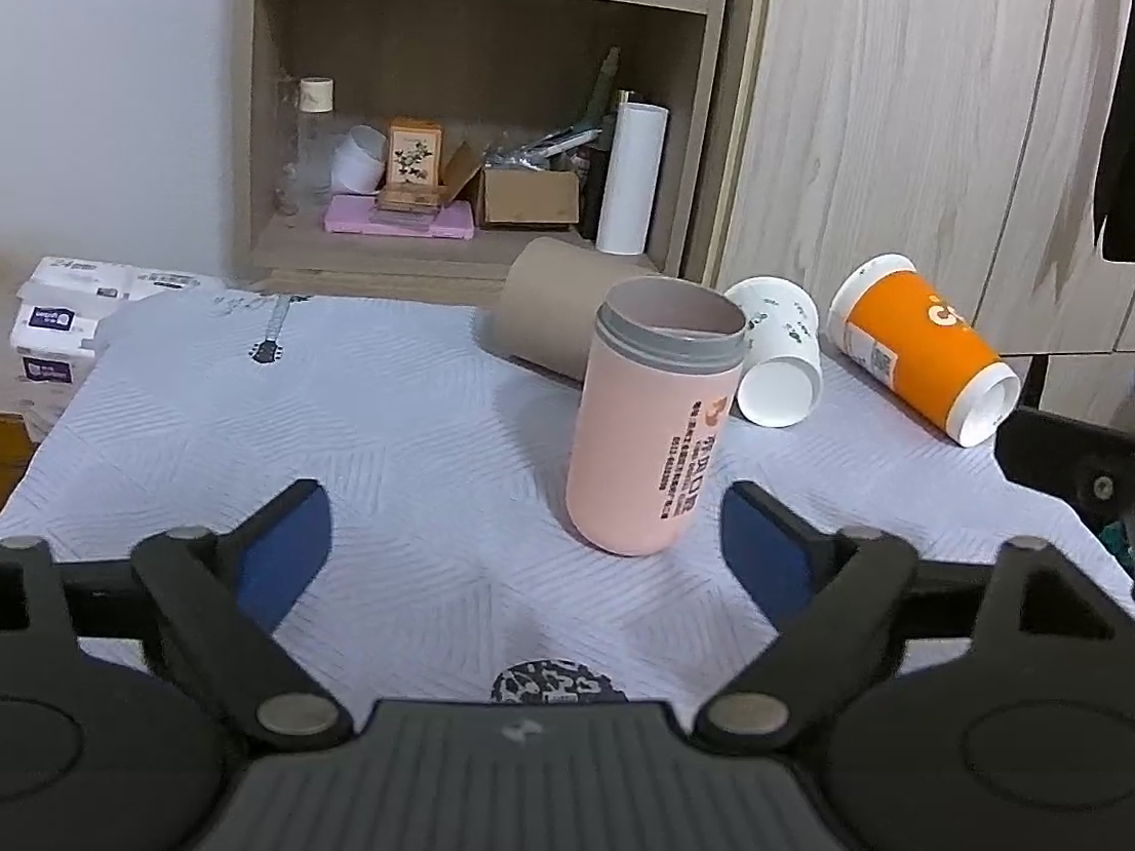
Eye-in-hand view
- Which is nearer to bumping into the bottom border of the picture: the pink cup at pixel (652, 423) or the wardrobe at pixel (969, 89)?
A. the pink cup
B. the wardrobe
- A
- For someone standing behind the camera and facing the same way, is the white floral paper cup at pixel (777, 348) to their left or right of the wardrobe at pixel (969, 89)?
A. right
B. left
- B
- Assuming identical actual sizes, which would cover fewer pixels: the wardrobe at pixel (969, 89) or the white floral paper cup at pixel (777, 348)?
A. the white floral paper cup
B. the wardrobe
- B
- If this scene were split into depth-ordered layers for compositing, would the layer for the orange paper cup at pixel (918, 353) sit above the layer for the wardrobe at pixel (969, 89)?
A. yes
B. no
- A
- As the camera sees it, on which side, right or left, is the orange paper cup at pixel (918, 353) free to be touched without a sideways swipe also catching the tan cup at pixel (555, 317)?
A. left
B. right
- B
